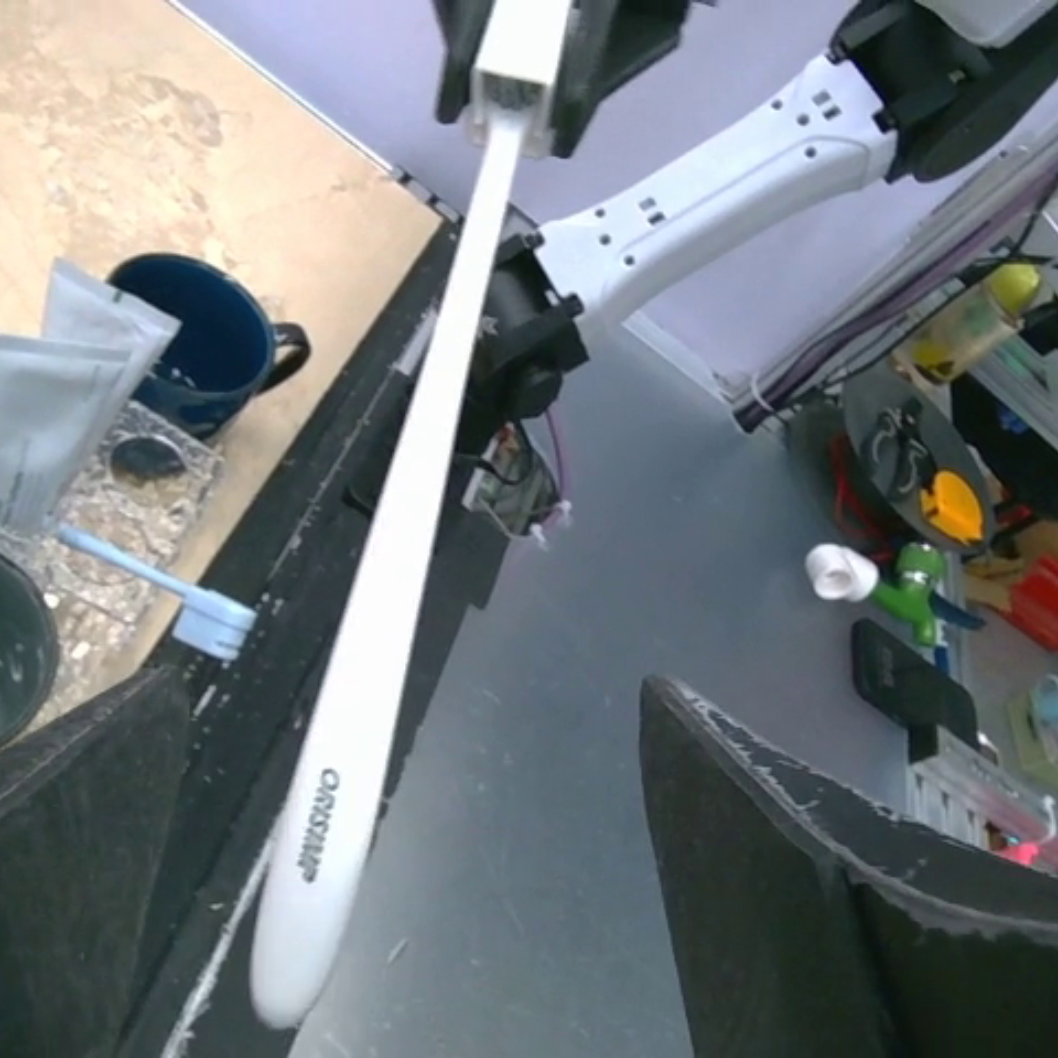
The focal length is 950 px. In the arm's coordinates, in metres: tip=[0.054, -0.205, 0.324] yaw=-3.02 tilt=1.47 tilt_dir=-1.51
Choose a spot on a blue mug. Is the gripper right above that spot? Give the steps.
Blue mug: pixel (234, 353)
Spot straight below the gripper: (380, 714)
Offset right in the image ≈ 0.018 m (measured parallel to the ground, though from here the point appears left of the landing spot)
Offset up in the image ≈ 0.315 m
Image right, in the arm's axes = (cos(yaw), sin(yaw)) = (cos(-3.02), sin(-3.02)) = (-0.993, -0.121)
Image up, in the arm's axes = (-sin(yaw), cos(yaw)) = (0.121, -0.993)
Move = offset right × image right + offset up × image up = 0.018 × (-0.993, -0.121) + 0.315 × (0.121, -0.993) = (0.020, -0.315) m
Goal = tip + move = (0.054, -0.205) + (0.020, -0.315) = (0.074, -0.520) m
Distance to move = √(0.020² + (-0.315)²) = 0.316 m
Lined up (within 0.02 m)? 0.316 ≥ 0.02, so no
